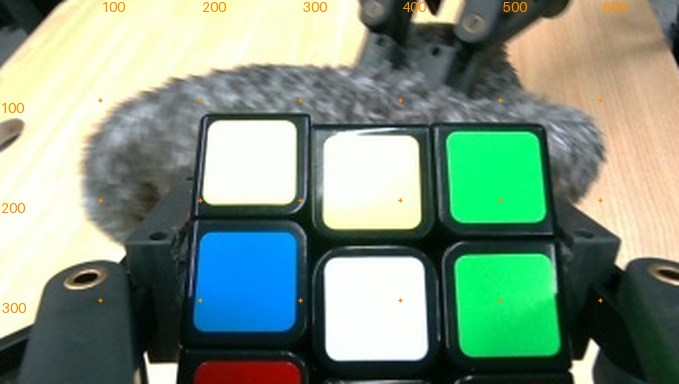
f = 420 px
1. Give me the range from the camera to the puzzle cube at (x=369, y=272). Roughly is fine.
roughly 3 inches
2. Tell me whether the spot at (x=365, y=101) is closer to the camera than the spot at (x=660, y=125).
yes
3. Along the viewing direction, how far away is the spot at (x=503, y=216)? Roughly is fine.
roughly 3 inches
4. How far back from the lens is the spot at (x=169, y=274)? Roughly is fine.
roughly 3 inches
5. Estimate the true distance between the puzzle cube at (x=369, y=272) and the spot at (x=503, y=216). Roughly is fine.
roughly 1 inch
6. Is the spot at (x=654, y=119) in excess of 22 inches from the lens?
no
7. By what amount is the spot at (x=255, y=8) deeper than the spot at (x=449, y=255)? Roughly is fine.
roughly 13 inches
